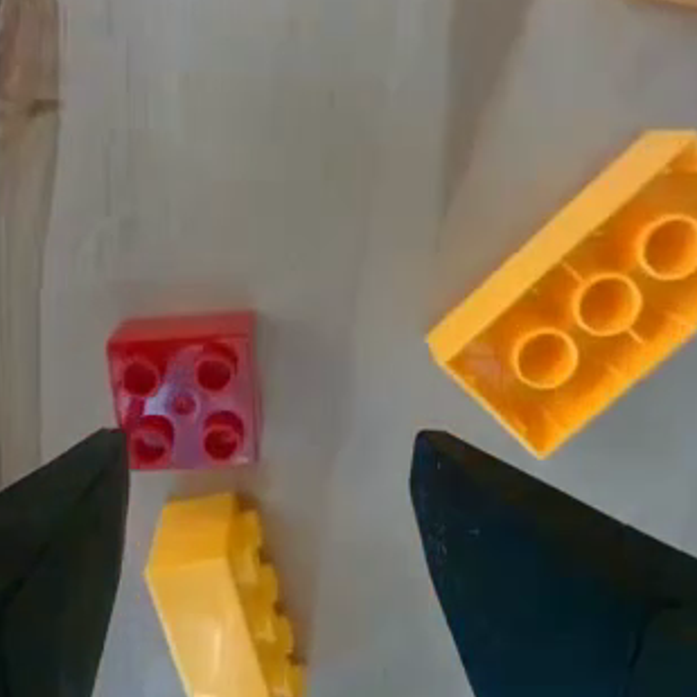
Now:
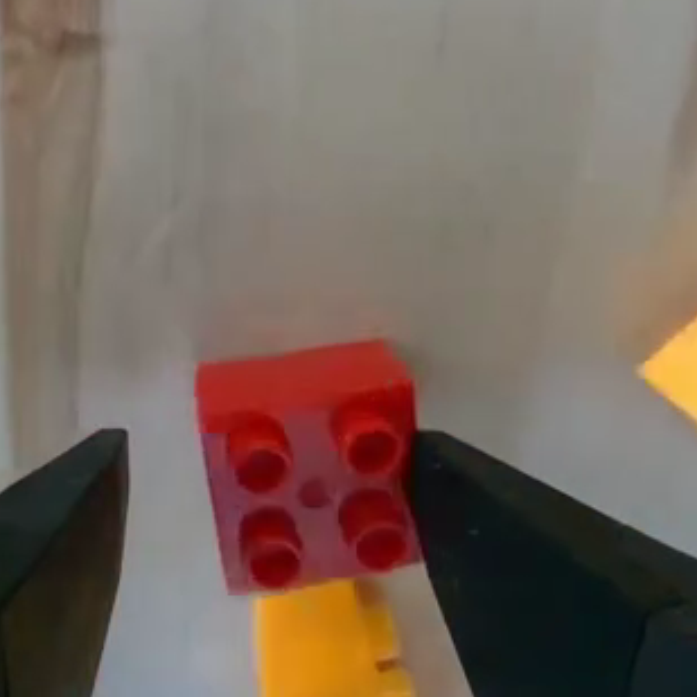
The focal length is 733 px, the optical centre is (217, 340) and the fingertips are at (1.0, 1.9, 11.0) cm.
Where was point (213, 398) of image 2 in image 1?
[121, 340]
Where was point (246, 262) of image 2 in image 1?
[154, 255]
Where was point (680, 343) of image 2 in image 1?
[449, 318]
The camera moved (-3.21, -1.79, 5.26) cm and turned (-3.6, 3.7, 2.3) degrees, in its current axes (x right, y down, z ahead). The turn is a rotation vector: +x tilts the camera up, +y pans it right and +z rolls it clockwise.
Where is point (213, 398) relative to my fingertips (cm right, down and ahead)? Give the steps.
Match in image 1: (121, 340)
Lens distortion: small
With the camera's turn undone = (121, 340) rotated by (3.6, -3.7, -2.3) degrees = (71, 298)
Parallax in x = 71 - 213 = -142 px
Pixels from centre = 71 - 217 = -146 px
Depth = (focal length * move right - pixels from centre * move ahead) / parallax = (733 * (-3.21) - (-146) * 5.26) / (-142) = (-2352.93 - (-767.96)) / (-142) = -1584.97 / (-142) = 11.2 cm
Right of the camera = (x - centre x) * depth / focal length = (213 - 217) * 11.2 / 733 = -0.1 cm
Down from the camera = (y - centre y) * depth / focal length = (398 - 340) * 11.2 / 733 = 0.9 cm
From the fingertips = (right, down, depth) - fingertips = (-0.1, 0.9, 11.2) - (1.0, 1.9, 11.0) = (-1.1, -1.0, 0.2) cm
Is that point where the fingertips would close? yes
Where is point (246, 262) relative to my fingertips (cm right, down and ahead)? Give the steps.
Match in image 1: (154, 255)
Lens distortion: small
With the camera's turn undone = (154, 255) rotated by (3.6, -3.7, -2.3) degrees = (101, 211)
Parallax in x = 101 - 246 = -145 px
Pixels from centre = 101 - 217 = -116 px
Depth = (focal length * move right - pixels from centre * move ahead) / parallax = (733 * (-3.21) - (-116) * 5.26) / (-145) = (-2352.93 - (-610.16)) / (-145) = -1742.77 / (-145) = 12.0 cm
Right of the camera = (x - centre x) * depth / focal length = (246 - 217) * 12.0 / 733 = 0.5 cm
Down from the camera = (y - centre y) * depth / focal length = (262 - 340) * 12.0 / 733 = -1.3 cm
From the fingertips = (right, down, depth) - fingertips = (0.5, -1.3, 12.0) - (1.0, 1.9, 11.0) = (-0.5, -3.2, 1.0) cm
Is that point where the fingertips would close? no
